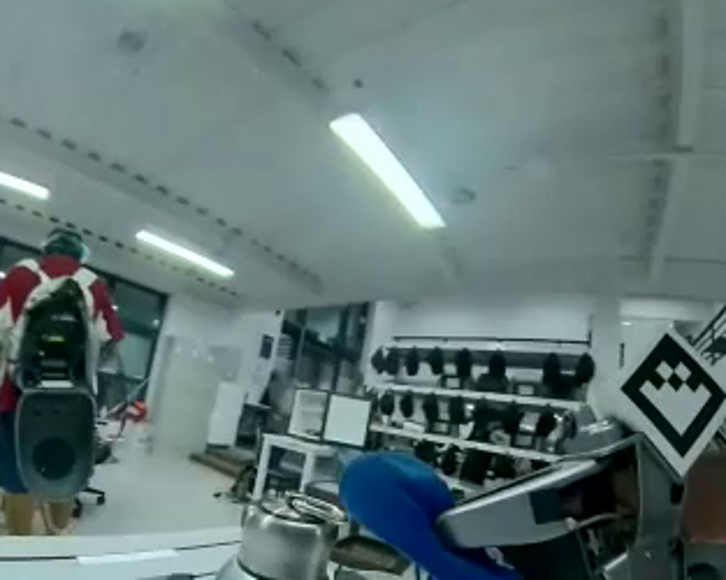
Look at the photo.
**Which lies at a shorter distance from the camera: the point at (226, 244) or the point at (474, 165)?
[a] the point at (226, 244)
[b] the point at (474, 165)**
b

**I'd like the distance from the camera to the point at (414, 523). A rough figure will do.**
0.2 m

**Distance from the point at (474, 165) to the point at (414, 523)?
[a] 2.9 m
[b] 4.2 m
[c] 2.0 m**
a

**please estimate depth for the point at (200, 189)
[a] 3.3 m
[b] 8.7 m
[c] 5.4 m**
a

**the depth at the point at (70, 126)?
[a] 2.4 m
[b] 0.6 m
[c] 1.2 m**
a

